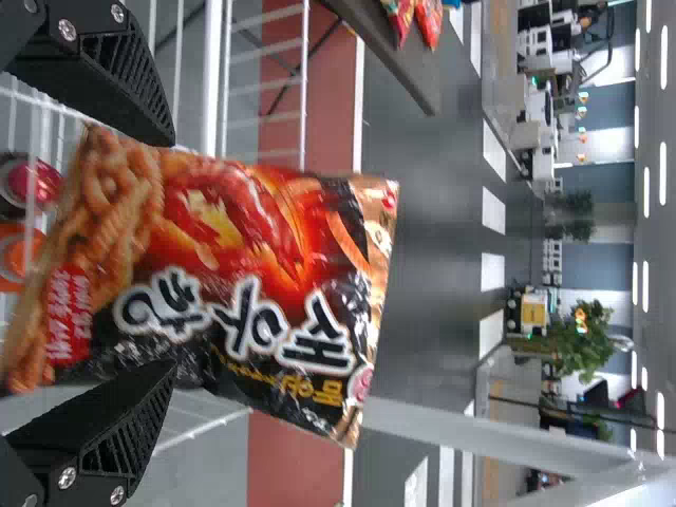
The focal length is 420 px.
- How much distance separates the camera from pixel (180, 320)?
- It's 23.0cm away.
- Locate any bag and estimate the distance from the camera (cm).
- (244, 275), 23.6cm
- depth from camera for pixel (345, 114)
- Roughly 244.7cm.
